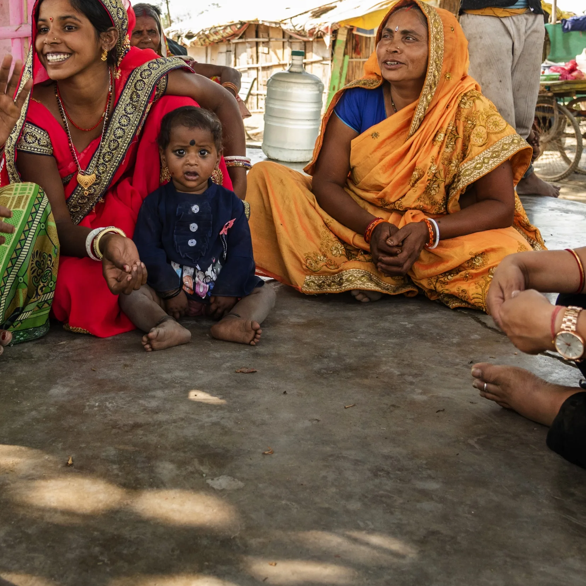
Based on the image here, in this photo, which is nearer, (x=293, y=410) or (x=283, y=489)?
(x=283, y=489)

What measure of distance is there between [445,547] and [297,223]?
7.60ft

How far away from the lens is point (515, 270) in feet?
7.49

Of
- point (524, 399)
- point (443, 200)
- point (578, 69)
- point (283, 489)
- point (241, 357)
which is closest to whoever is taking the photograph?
point (283, 489)

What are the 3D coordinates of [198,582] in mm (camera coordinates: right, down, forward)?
(-193, 585, 1696)

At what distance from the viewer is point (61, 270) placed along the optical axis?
3331 millimetres

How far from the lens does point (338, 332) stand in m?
3.39

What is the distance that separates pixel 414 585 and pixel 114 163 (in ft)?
7.60

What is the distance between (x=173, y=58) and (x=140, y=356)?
151 cm

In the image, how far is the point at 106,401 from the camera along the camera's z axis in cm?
259

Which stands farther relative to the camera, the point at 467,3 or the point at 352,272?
the point at 467,3

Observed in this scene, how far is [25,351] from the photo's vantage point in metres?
3.05

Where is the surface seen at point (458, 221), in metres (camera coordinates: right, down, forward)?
(0.75, -0.32, 3.70)

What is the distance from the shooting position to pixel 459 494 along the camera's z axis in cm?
209

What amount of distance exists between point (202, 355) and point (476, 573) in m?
1.51

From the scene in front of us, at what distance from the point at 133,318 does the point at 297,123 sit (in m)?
8.39

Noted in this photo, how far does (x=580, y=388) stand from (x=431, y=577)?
104 cm

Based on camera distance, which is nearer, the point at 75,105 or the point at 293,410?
the point at 293,410

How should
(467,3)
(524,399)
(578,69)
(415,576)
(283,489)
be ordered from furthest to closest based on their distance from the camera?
1. (578,69)
2. (467,3)
3. (524,399)
4. (283,489)
5. (415,576)

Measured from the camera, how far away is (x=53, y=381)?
2.75m

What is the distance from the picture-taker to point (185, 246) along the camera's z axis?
11.0ft

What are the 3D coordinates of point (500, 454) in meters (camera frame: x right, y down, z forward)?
(0.57, 0.44, 2.32)

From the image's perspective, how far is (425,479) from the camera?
7.09 feet
